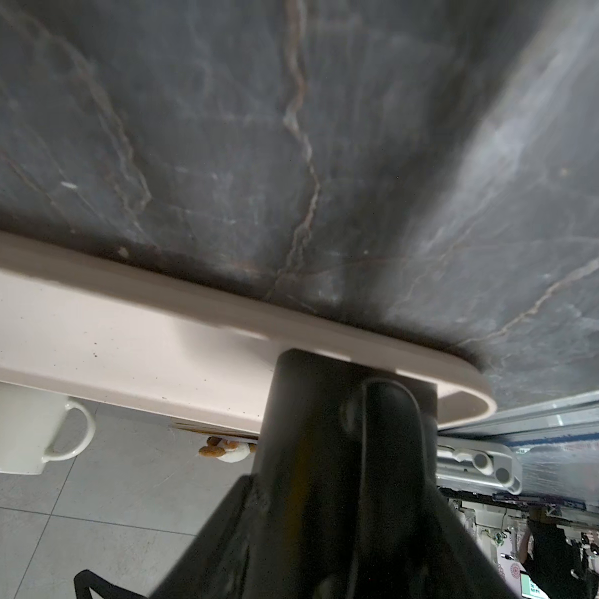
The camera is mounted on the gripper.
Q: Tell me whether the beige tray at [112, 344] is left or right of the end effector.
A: left
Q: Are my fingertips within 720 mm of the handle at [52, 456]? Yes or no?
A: yes
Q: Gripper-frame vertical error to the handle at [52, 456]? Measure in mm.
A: 189 mm down
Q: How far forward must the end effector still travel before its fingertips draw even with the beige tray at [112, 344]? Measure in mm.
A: 97 mm
